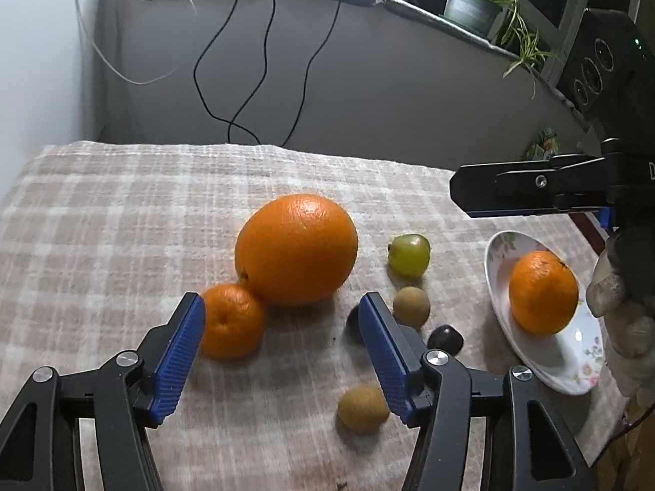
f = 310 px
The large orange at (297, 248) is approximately 6.9 cm in width.
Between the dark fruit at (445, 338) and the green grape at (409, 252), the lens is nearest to the dark fruit.
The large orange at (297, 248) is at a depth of 15.5 cm.
